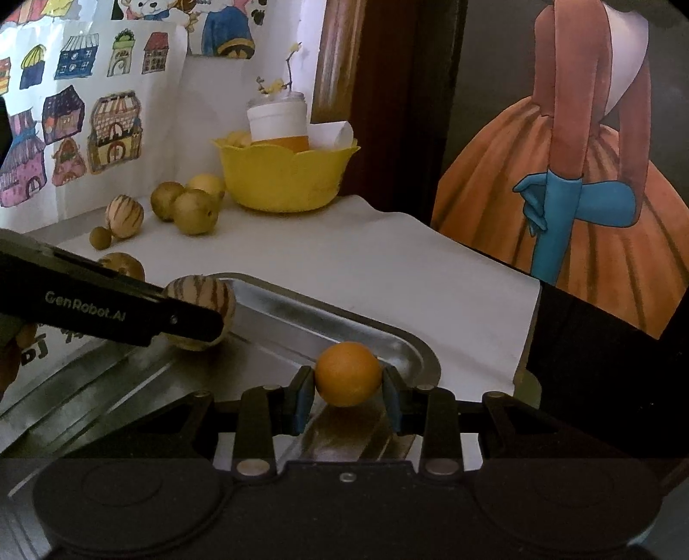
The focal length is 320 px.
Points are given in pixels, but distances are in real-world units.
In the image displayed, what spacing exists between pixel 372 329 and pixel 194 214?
0.24 meters

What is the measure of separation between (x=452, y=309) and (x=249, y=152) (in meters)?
0.28

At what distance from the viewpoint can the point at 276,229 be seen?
0.38m

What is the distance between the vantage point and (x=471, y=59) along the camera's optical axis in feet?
1.55

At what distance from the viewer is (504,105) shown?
0.48 meters

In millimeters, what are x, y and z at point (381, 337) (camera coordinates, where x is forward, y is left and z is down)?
(213, -22, 28)

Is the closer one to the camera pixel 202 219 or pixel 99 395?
pixel 99 395

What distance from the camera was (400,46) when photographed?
47.6 cm

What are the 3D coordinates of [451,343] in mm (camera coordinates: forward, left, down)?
(243, -81, 37)

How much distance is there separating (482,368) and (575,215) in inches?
18.76

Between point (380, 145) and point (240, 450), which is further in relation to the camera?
point (380, 145)

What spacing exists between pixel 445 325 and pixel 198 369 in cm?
19.4

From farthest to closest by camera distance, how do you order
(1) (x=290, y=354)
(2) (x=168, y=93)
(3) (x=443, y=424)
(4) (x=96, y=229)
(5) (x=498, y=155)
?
1. (5) (x=498, y=155)
2. (2) (x=168, y=93)
3. (4) (x=96, y=229)
4. (1) (x=290, y=354)
5. (3) (x=443, y=424)

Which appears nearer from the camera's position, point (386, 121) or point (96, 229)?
point (96, 229)

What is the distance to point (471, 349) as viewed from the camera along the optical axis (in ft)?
0.79

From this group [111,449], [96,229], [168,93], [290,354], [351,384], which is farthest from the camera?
[168,93]

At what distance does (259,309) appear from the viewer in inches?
9.53

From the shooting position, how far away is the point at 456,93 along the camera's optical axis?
0.53 metres

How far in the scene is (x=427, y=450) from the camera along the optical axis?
0.06 meters

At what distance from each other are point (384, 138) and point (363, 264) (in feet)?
1.21

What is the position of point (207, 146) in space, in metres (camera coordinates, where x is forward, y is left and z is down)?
(0.428, 0.219, -0.233)

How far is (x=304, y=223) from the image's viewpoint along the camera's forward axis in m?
0.41

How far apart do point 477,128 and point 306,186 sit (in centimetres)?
39.2
